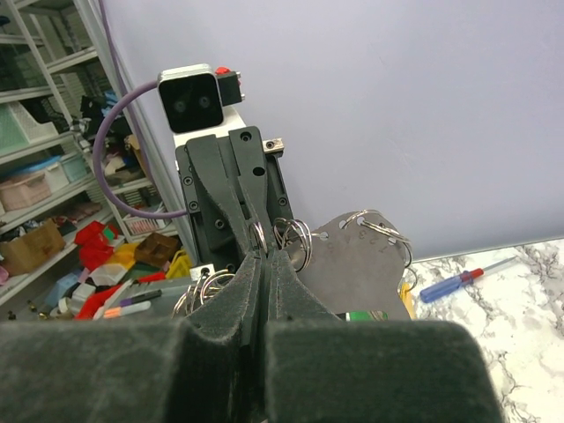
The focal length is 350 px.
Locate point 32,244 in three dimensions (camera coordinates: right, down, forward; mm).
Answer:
(-1537, 186, 2078)

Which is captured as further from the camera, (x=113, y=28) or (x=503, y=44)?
(x=113, y=28)

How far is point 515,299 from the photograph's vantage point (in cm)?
54.5

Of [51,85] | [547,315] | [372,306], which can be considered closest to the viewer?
[372,306]

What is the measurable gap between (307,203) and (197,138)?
0.527m

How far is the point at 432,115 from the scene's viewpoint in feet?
2.090

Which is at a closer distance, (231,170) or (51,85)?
(231,170)

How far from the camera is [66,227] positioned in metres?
2.479

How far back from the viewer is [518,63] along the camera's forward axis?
58.5 centimetres

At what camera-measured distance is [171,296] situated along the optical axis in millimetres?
865

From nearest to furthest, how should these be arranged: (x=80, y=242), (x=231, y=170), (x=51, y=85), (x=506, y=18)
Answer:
(x=231, y=170)
(x=506, y=18)
(x=51, y=85)
(x=80, y=242)

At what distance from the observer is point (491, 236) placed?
2.365ft

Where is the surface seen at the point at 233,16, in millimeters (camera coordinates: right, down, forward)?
(-91, -349, 605)

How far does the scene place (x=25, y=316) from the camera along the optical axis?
206.1 centimetres

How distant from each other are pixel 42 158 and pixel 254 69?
2.359 m

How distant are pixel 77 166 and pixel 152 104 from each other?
2206mm

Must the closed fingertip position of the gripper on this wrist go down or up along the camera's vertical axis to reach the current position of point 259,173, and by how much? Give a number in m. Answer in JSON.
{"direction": "up", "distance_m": 0.046}

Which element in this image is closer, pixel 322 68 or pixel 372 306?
pixel 372 306

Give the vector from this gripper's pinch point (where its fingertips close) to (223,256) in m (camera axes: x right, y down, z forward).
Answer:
(-0.034, 0.008, 0.075)

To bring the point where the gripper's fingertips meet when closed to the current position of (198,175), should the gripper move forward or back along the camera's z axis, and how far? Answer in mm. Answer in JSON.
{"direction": "forward", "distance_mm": 67}

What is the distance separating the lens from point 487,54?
23.03 inches

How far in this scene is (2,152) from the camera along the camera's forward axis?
2.044m

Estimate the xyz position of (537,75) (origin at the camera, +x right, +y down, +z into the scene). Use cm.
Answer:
(43.6, -23.9, 58.9)

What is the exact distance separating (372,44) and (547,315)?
1.679 feet

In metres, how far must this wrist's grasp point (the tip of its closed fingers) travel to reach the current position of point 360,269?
0.048

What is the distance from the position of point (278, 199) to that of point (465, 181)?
0.573m

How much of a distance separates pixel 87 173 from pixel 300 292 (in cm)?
292.8
